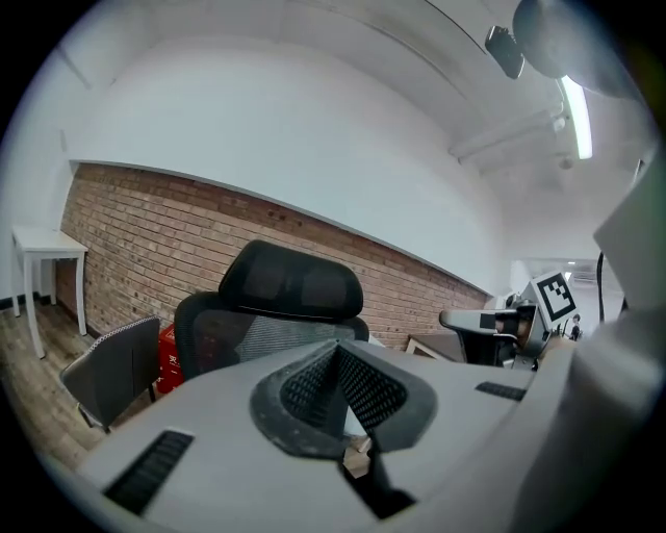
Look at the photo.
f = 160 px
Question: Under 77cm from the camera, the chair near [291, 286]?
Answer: Yes

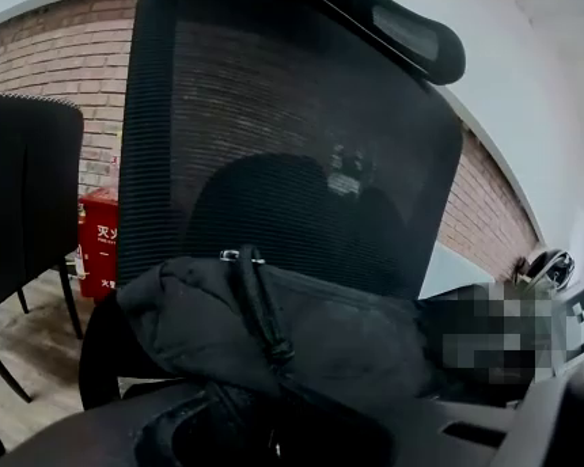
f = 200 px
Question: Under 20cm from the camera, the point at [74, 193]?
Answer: No

